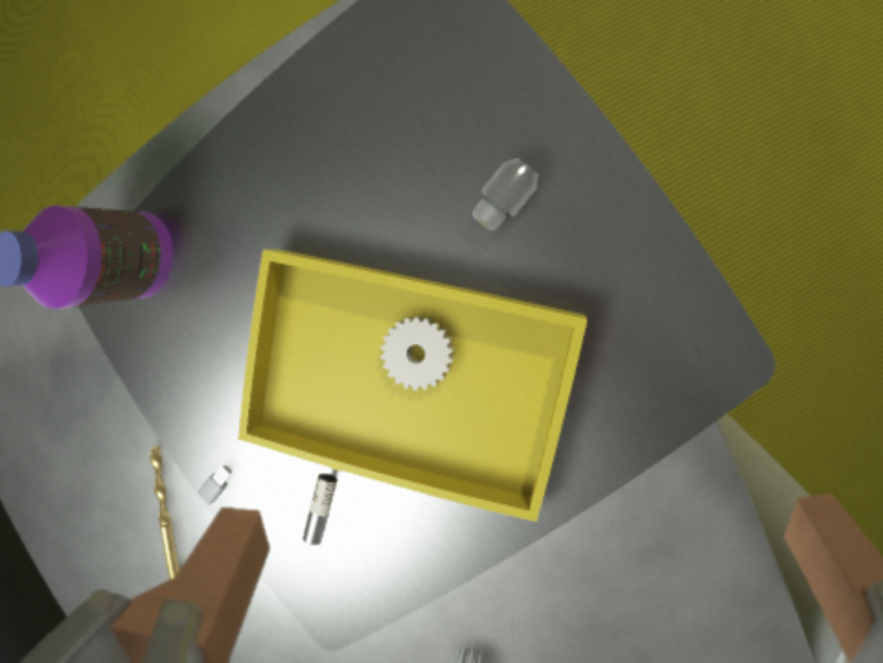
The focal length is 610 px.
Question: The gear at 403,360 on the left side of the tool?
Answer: yes

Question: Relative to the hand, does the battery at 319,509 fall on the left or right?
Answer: left

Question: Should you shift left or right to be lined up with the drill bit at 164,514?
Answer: left

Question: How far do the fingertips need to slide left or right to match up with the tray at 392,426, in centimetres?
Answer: left: 6.4 centimetres

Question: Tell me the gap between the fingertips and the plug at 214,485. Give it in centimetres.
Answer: 34.2 centimetres

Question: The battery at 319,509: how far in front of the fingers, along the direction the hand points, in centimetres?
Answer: 20.7 centimetres

